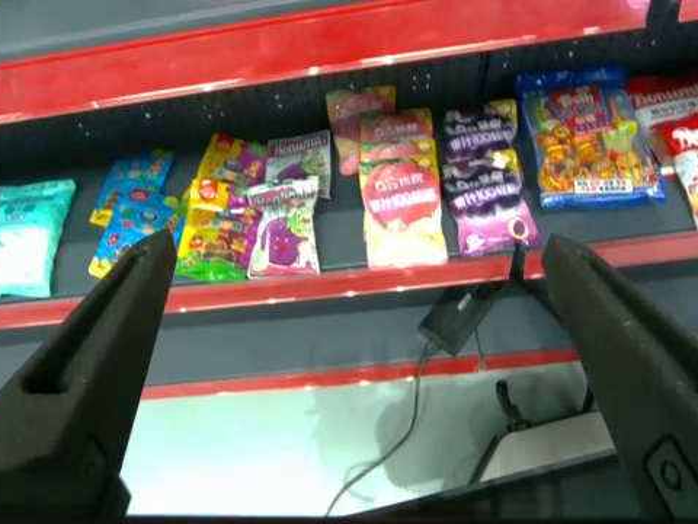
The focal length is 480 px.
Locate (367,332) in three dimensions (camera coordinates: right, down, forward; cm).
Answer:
(3.9, 15.3, 101.9)

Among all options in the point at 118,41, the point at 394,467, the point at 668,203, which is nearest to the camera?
the point at 118,41

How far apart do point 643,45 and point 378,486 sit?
0.931 m

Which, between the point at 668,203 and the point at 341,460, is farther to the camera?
the point at 341,460

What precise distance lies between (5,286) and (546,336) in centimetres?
100.4

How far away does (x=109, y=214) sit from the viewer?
28.91 inches

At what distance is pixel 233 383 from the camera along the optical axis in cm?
102.5

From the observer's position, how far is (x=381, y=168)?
0.702 m

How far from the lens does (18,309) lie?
2.428 feet

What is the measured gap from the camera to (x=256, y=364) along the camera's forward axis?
1016mm

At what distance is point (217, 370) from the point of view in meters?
1.019

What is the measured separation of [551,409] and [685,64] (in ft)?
2.252

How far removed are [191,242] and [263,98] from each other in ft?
0.852

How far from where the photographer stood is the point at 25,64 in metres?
0.334

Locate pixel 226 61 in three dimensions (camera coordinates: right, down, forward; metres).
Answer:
(-0.086, -0.140, 0.333)

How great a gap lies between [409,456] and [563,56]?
0.809 meters

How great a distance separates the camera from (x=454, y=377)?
3.499 feet

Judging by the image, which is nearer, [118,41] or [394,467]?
[118,41]

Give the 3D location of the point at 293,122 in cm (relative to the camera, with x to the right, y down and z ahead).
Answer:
(-9.4, -23.1, 79.9)

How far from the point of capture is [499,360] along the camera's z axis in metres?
1.019

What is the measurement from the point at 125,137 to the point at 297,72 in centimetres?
57.5

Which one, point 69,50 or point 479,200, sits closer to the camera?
point 69,50

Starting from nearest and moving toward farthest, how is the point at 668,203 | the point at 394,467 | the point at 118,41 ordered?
the point at 118,41 → the point at 668,203 → the point at 394,467
